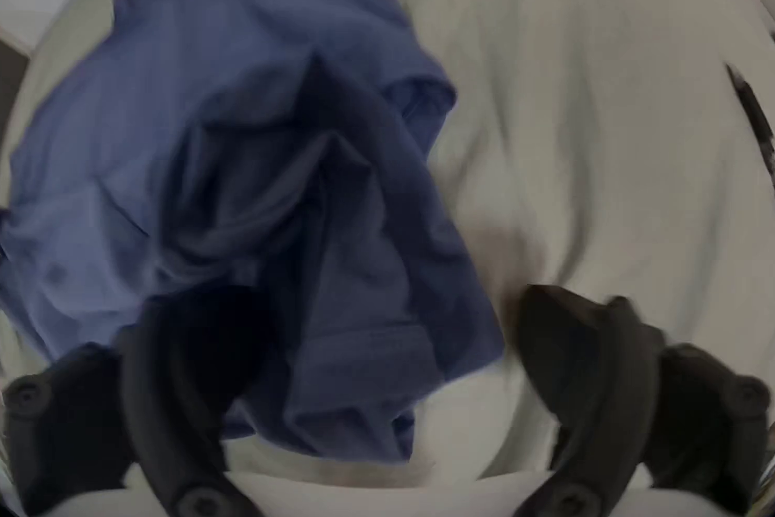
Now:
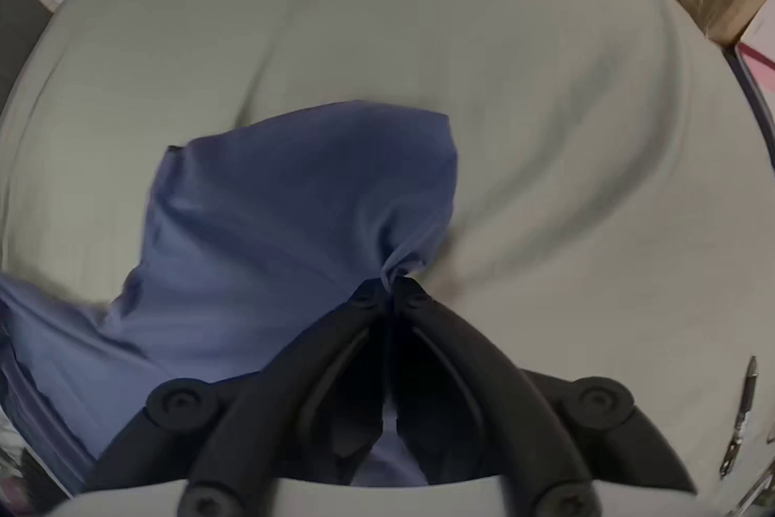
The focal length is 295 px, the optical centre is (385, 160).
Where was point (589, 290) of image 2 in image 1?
out of view
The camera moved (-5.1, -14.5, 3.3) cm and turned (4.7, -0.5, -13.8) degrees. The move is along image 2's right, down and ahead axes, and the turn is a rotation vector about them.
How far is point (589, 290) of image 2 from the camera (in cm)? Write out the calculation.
In image 1: out of view, so can't triangulate
Depth ≈ 10.2 cm
